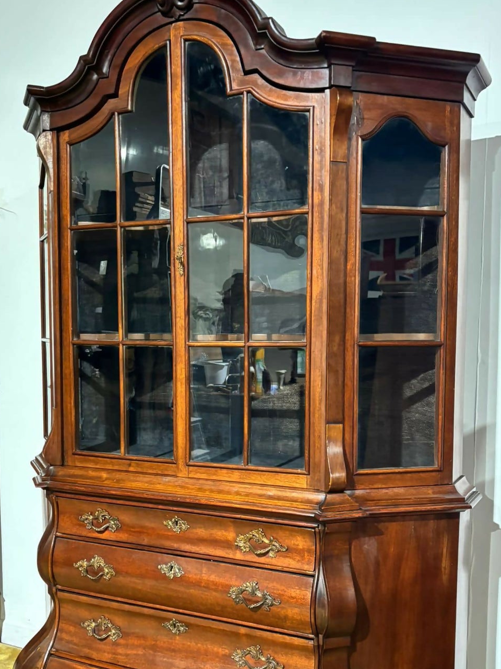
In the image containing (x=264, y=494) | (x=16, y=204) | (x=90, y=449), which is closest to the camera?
(x=264, y=494)

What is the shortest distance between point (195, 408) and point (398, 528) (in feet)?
1.94

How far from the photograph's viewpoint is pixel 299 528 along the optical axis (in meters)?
1.64

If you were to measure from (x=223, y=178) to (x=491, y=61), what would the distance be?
34.5 inches

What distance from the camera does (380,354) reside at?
1756 mm

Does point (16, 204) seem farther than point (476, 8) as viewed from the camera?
Yes

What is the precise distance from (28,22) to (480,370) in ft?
7.01

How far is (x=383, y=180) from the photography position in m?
1.76

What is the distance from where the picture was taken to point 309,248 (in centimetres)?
170

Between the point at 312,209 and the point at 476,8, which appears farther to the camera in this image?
the point at 476,8

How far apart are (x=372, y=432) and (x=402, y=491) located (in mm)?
163

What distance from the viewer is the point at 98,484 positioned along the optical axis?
1.90 m

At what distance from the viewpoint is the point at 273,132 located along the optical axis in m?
1.74

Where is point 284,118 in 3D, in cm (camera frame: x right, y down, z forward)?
(8, -50, 173)

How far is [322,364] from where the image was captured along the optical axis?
1.67m

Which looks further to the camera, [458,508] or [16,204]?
[16,204]

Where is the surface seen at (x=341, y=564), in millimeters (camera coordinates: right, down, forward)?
(214, 541, 1640)

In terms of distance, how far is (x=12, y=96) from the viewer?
289 cm

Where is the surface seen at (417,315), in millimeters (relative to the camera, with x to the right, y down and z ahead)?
(417, -45, 1792)

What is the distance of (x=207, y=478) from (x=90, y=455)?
1.29ft

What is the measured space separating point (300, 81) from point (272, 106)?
0.09 metres

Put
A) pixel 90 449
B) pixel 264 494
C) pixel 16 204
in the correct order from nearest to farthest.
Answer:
1. pixel 264 494
2. pixel 90 449
3. pixel 16 204

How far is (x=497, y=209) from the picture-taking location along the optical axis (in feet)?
6.80
